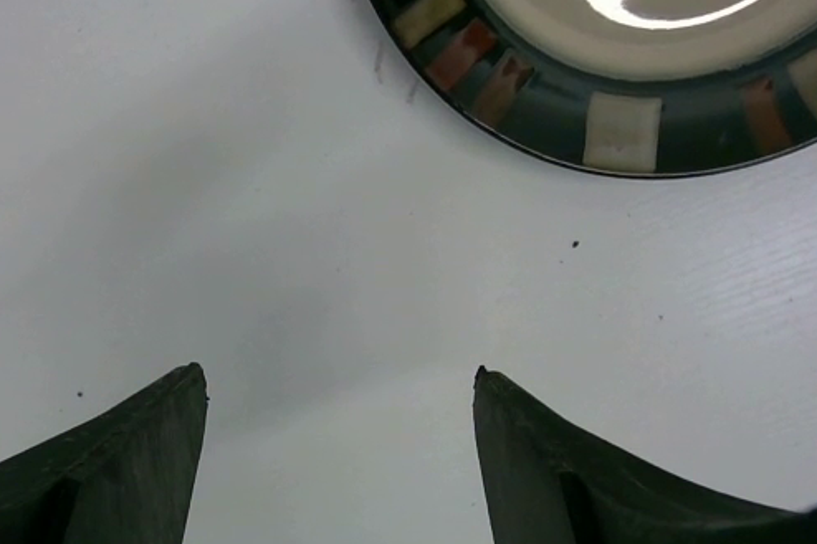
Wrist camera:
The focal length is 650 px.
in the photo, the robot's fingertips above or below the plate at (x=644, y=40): Below.
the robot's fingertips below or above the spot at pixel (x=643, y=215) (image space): Below.
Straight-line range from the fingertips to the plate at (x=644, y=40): 6.7in.
